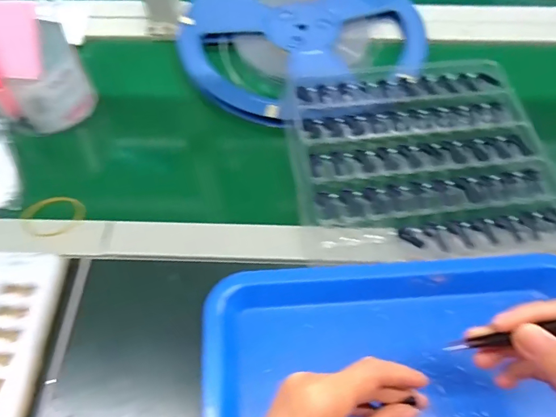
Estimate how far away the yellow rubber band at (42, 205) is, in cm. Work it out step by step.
Endpoints: (22, 229), (84, 206)
Actual size: about 6.9 cm
Size in the image = sqrt((84 - 22)^2 + (229 - 206)^2) = 66 px
Focal length: about 420 px
Distance = focal length * actual size / size in the image = 420 * 6.9 / 66 = 43.9 cm
